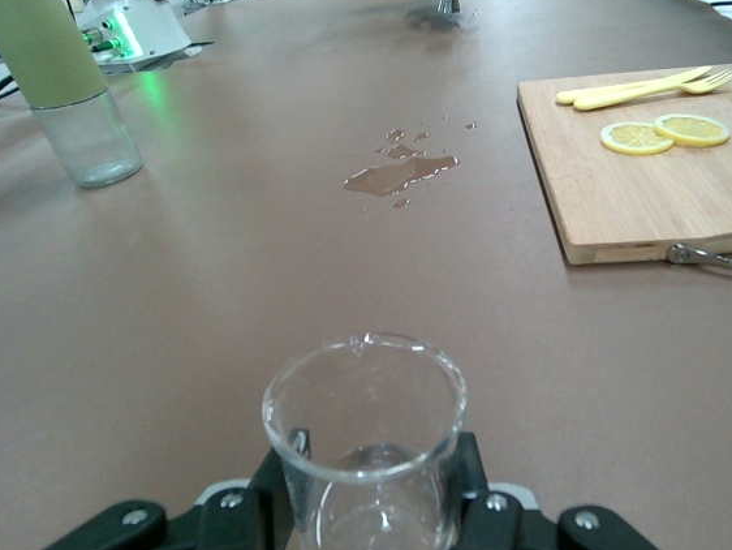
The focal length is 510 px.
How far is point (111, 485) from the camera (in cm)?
23.4
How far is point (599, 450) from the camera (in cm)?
22.0
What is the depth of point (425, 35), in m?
0.88
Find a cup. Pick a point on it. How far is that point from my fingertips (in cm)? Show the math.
Where the fingertips would meet: pixel (380, 459), depth ≈ 16.4 cm
Cup: pixel (362, 413), depth ≈ 17.4 cm
Ahead = object depth - fingertip depth = 17.4 - 16.4 = 1.0 cm
Right of the fingertips ≈ -0.7 cm
Down from the fingertips ≈ -1.2 cm
Distance = sqrt(ahead^2 + right^2 + down^2) = sqrt(1.0^2 + (-0.7)^2 + (-1.2)^2) = 1.7 cm
